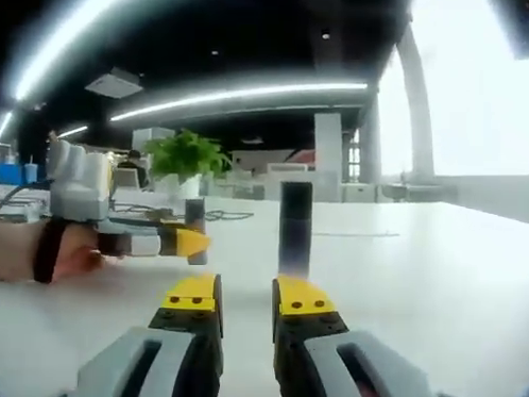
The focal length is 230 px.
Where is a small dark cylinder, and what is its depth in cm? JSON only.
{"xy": [295, 194], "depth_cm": 20.0}
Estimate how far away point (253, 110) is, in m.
4.545
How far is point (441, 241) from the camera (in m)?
0.317
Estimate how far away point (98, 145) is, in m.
4.108
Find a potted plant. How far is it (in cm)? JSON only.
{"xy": [185, 156], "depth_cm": 84.5}
